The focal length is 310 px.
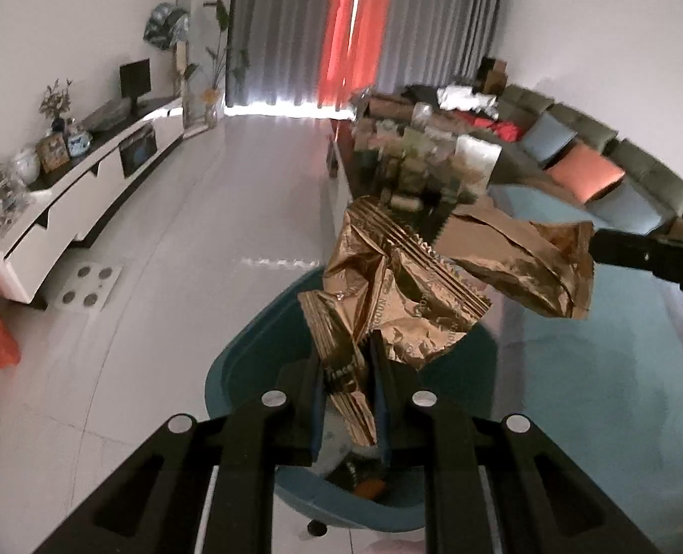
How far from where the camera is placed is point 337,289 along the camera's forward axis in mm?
116

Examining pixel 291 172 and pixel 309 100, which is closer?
pixel 291 172

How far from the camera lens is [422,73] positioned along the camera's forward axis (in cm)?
296.1

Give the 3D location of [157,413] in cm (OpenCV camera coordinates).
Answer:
(-54.1, 40.8, 72.9)

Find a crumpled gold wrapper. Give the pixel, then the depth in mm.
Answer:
[393, 299], 120 mm

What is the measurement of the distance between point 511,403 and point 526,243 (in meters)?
0.115

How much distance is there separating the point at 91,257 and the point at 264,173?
1225 mm

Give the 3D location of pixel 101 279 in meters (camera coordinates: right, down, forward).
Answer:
(-1.052, 0.023, 1.051)

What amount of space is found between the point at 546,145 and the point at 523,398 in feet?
7.523

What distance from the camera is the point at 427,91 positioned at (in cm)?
249.0

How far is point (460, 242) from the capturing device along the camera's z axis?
0.149 meters

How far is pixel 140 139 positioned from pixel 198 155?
1.930ft

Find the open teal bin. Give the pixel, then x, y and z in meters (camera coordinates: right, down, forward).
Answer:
(238, 364), at (-0.074, 0.064, 0.209)

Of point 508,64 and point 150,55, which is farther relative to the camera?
point 508,64

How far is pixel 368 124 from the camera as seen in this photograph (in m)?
1.246

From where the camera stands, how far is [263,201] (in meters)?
1.669

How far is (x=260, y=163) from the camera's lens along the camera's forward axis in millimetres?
2046

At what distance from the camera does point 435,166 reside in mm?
984

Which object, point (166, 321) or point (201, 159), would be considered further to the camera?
point (201, 159)
